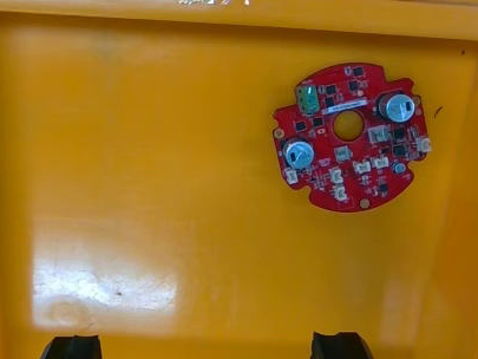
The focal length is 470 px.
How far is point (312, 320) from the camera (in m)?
0.33
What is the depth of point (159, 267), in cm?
31.8
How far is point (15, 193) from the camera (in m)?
0.30
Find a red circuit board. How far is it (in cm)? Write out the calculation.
Location: (377, 167)
Edges: (277, 152), (425, 122)
Size in the image = √((425 - 277)² + (152 - 122)²) = 151 px
Real size ≈ 9.0 cm
Depth = focal length × real size / size in the image = 470 × 9.0 / 151 = 28.0 cm
